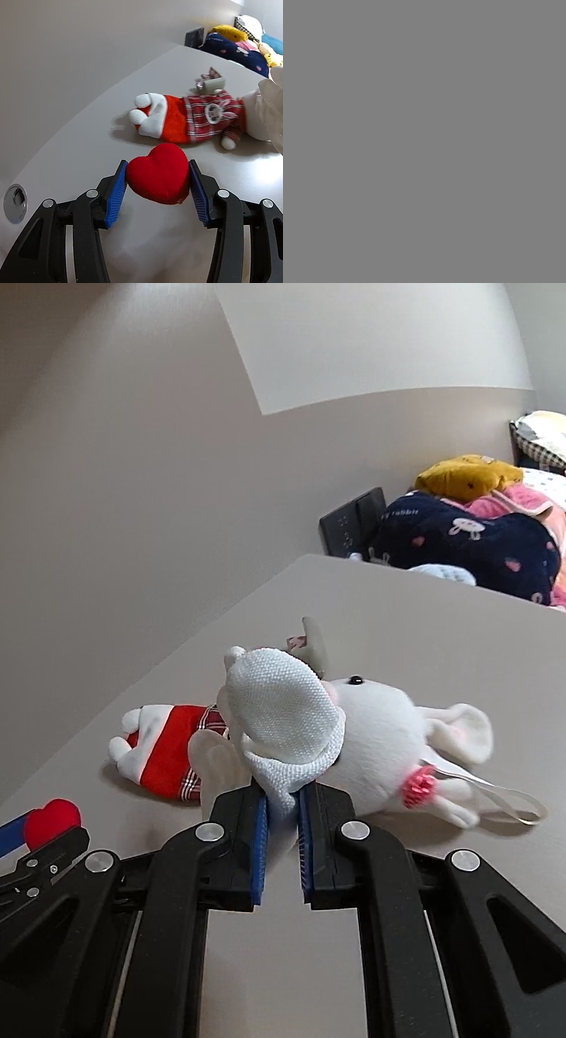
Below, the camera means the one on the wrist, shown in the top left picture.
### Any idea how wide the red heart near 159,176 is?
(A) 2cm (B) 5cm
B

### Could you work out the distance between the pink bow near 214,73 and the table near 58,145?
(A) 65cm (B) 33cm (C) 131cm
B

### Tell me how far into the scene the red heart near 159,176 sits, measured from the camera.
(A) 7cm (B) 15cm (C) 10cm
C

